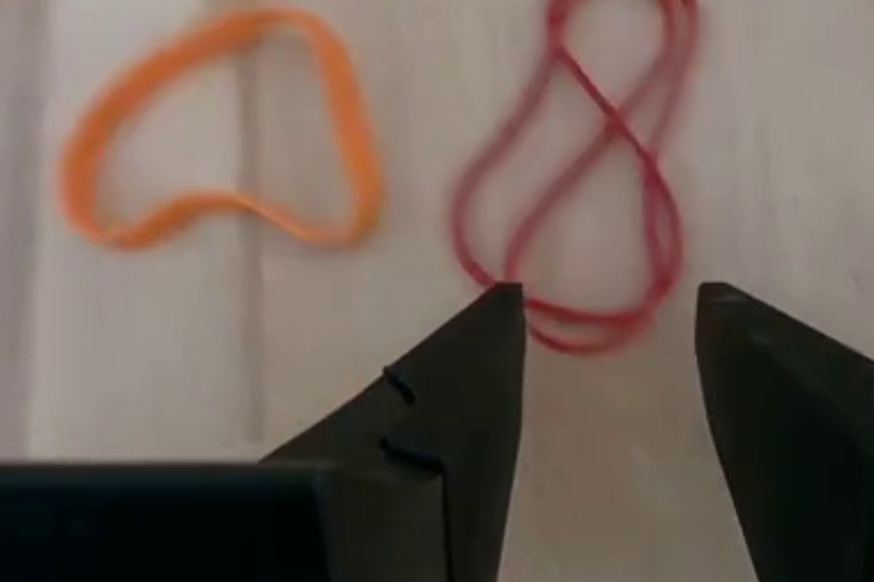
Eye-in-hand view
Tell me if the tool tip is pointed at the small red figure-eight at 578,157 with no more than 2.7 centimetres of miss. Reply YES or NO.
YES
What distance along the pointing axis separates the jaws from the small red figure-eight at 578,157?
about 3.2 centimetres
